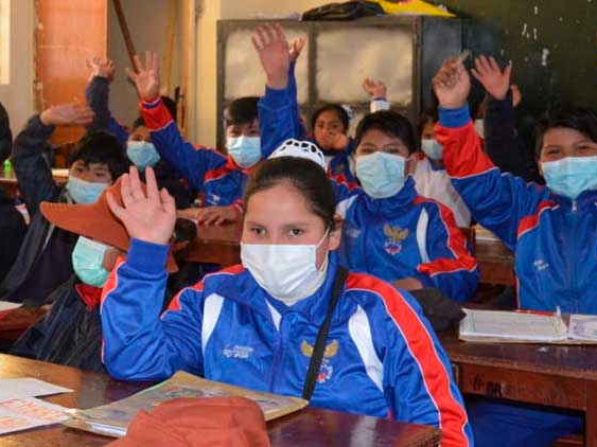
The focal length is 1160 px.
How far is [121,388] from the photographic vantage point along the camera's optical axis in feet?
7.64

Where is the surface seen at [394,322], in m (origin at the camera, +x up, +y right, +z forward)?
(-0.20, 0.19, 2.30)

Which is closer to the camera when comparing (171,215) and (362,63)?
(171,215)

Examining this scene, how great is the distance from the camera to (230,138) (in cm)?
599

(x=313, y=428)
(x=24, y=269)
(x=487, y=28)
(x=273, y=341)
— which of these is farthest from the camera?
(x=487, y=28)

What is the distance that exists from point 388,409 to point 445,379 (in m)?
0.14

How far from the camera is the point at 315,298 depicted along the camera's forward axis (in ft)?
7.87

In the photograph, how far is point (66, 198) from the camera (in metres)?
4.98

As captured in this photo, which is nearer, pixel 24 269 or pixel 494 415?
pixel 494 415

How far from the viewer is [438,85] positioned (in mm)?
3928

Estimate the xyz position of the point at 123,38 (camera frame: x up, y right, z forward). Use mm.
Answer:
(1828, -1728, 11485)

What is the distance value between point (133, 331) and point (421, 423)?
1.97 ft

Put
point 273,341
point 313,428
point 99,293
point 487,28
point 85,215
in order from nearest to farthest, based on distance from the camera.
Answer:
point 313,428
point 273,341
point 85,215
point 99,293
point 487,28

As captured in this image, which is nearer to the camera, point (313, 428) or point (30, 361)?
point (313, 428)

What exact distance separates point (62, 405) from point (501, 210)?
2.24 meters

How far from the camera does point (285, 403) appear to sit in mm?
2112

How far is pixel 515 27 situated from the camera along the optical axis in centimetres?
850

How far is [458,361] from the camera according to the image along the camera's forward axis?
290 cm

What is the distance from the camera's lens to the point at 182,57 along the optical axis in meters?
10.7

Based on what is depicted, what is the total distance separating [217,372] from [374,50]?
6604mm

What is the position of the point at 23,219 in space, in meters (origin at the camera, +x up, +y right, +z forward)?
(0.02, -1.20, 5.08)

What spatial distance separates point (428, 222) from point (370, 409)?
2049mm

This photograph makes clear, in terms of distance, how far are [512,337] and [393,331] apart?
84 centimetres
